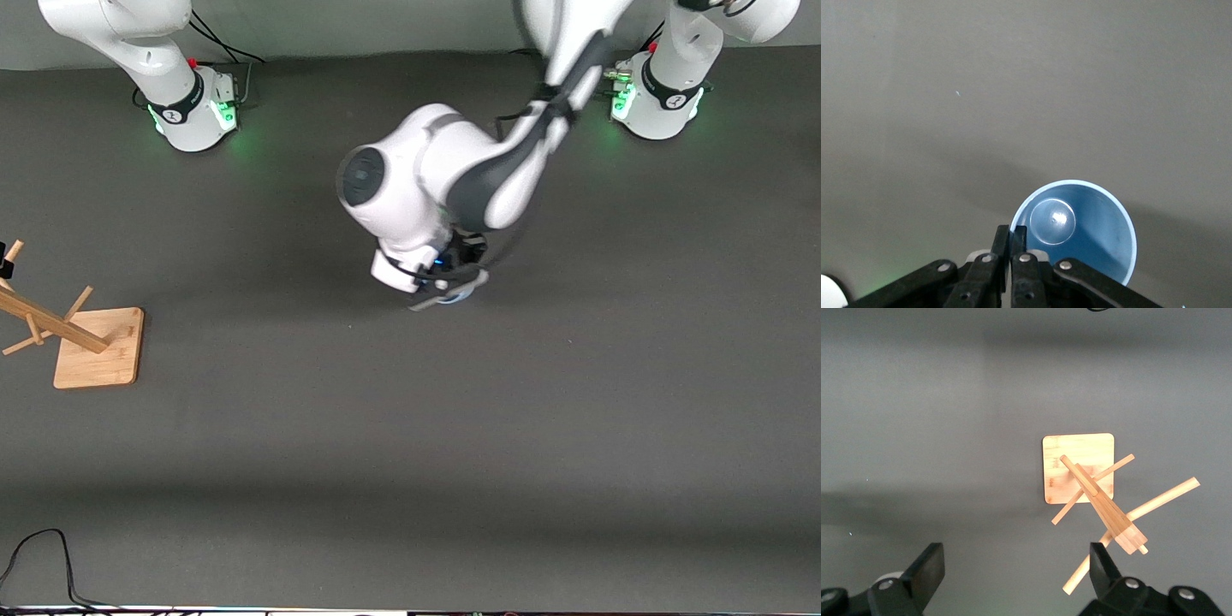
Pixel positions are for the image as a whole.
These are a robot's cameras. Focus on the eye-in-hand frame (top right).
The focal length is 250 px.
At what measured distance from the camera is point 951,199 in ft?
1.314

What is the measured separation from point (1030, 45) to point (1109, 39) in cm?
9.9

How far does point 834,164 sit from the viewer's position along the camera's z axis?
49.3 cm

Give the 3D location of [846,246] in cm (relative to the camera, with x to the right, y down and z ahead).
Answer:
(-37.8, 18.7, 51.1)

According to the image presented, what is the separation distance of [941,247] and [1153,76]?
40.5 cm

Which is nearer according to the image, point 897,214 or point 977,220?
point 977,220

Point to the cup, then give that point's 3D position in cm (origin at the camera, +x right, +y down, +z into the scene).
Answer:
(1078, 227), at (4.4, 6.3, 22.0)

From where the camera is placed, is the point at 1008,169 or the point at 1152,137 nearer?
the point at 1152,137

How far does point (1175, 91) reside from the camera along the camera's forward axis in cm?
27.4

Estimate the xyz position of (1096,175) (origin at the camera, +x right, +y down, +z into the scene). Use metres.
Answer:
(0.086, 0.024, 0.316)

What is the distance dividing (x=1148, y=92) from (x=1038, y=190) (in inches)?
8.12

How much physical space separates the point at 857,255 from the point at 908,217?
0.174 meters

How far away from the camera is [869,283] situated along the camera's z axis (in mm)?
499

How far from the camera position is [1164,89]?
0.278 m

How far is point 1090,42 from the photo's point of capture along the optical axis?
0.981 ft

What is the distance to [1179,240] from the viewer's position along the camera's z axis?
0.291m

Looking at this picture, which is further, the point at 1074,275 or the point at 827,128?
the point at 827,128

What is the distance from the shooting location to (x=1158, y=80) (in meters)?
0.278
